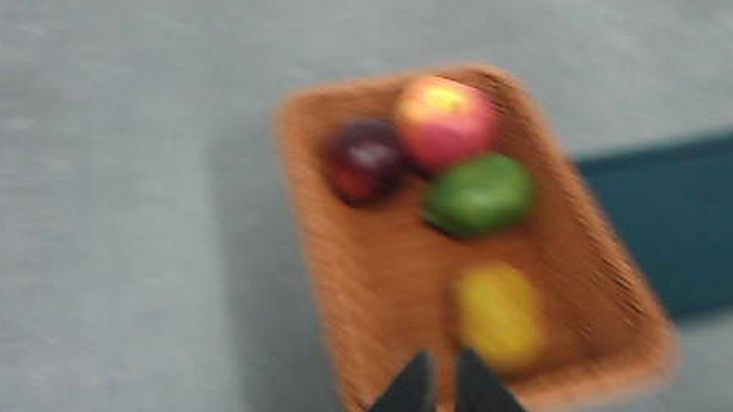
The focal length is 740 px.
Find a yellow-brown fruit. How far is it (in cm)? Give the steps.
Pixel: (499, 313)
Edge pixels: (488, 265), (510, 373)
Size in the image = √((510 - 488)² + (373 - 265)²) = 110 px
Actual size ≈ 6.7 cm
Depth = focal length · actual size / size in the image = 740 · 6.7 / 110 = 45.1 cm
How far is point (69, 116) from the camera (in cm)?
62.9
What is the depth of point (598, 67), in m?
0.72
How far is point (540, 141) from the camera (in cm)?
55.0
